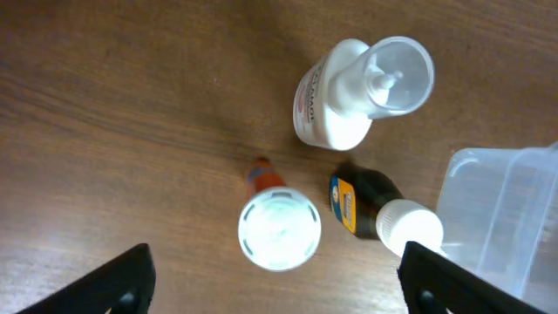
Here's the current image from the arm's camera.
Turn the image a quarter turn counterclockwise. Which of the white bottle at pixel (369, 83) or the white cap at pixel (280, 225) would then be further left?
The white bottle

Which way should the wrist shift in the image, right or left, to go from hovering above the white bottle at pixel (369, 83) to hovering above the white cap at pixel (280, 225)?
Left

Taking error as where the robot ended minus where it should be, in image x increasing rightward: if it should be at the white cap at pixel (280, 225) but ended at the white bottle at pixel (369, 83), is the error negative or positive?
Positive

